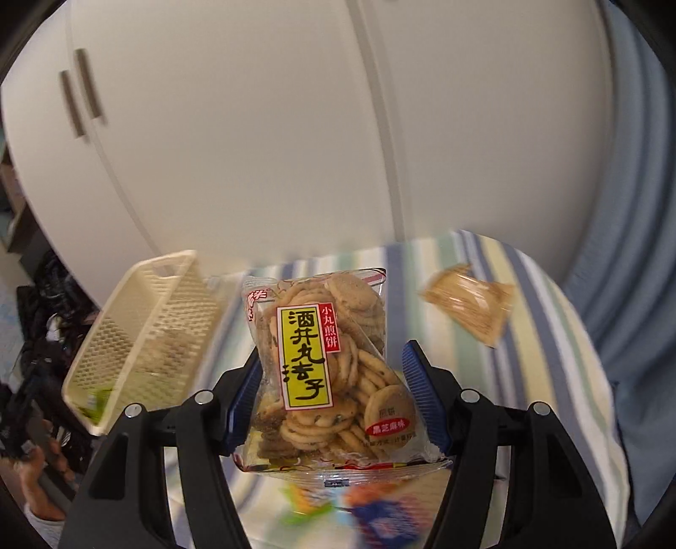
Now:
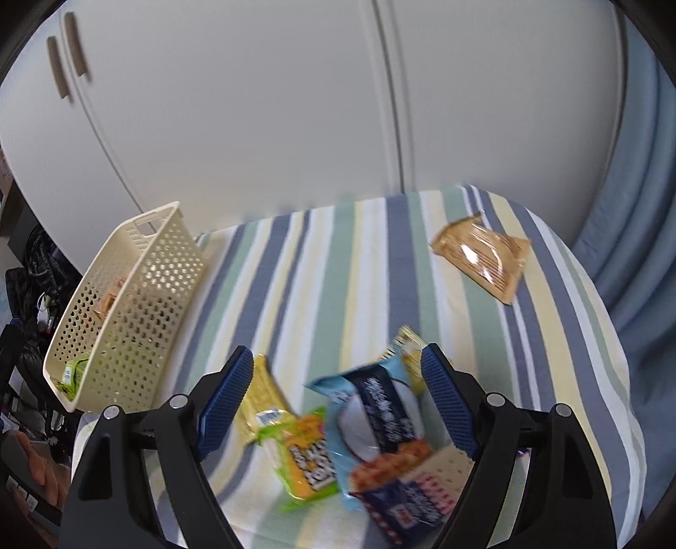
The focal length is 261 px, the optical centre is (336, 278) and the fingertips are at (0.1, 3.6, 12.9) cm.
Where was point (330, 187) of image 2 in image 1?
[329, 236]
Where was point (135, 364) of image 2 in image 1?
[156, 396]
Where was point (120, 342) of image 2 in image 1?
[141, 375]
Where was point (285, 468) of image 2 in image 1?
[290, 489]
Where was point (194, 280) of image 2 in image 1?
[209, 322]
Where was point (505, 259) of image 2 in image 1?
[490, 305]
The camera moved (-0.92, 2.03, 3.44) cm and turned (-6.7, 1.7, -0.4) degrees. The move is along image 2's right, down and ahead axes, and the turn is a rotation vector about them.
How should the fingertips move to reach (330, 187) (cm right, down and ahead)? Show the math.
Match in image 1: (329, 236)
Lens distortion: too large to triangulate
Estimated depth ~ 34.4 cm
Right of the camera ~ -0.8 cm
Down from the camera ~ -12.5 cm
Offset = (right, down, depth) - fingertips = (-0.8, -12.5, 34.4) - (0.1, 3.6, 12.9) = (-0.9, -16.1, 21.5) cm
Between the fingers? no
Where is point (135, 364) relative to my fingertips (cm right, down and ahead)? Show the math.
Match in image 1: (156, 396)
Lens distortion: too large to triangulate
Estimated depth ~ 20.4 cm
Right of the camera ~ -21.4 cm
Down from the camera ~ 9.1 cm
Offset = (right, down, depth) - fingertips = (-21.4, 9.1, 20.4) - (0.1, 3.6, 12.9) = (-21.5, 5.5, 7.5) cm
Between the fingers? no
